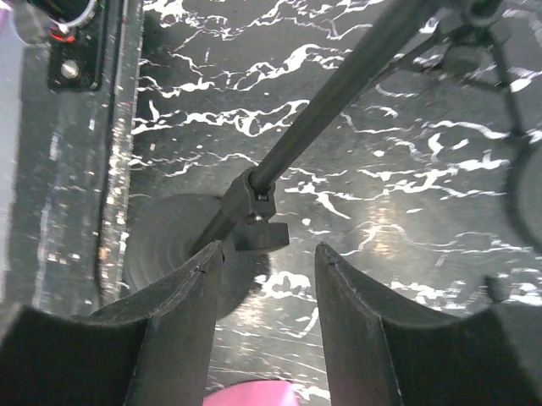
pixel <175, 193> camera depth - 34.5 centimeters
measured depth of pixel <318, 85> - 31.6 centimeters
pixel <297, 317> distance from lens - 31.1 centimeters
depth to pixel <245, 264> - 29.0 centimeters
